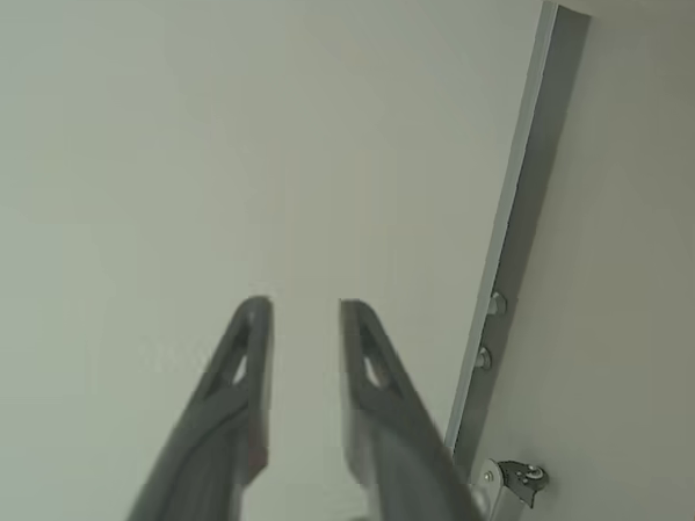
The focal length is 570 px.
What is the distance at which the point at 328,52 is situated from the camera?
58.6 cm

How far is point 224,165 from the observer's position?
0.614 metres

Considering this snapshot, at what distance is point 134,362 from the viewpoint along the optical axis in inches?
27.19

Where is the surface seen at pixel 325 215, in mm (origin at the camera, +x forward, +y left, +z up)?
(668, 26, 52)

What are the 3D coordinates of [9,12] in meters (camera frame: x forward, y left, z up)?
(0.494, 0.311, 0.230)

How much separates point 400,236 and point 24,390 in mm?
499

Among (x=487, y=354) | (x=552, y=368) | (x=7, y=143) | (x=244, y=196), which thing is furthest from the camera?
(x=487, y=354)

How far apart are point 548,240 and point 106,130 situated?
546 millimetres

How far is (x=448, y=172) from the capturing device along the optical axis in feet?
2.231

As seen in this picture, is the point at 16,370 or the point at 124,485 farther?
the point at 124,485

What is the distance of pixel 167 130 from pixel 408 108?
260mm

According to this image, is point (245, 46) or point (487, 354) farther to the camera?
point (487, 354)

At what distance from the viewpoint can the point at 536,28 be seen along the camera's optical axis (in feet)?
2.041

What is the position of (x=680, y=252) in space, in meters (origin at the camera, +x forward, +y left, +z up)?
(0.562, -0.307, 0.007)

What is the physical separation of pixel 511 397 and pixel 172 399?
48.5cm

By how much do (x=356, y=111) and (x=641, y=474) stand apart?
0.486 m

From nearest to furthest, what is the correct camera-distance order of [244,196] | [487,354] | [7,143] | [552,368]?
[7,143] < [244,196] < [552,368] < [487,354]

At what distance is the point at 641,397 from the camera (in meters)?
0.620

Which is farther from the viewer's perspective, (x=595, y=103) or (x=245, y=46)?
(x=595, y=103)

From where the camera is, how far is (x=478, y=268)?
2.470ft

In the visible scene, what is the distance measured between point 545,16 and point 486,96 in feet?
0.316

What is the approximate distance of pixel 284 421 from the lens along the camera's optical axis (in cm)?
79.3

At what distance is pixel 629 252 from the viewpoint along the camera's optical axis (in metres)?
0.624
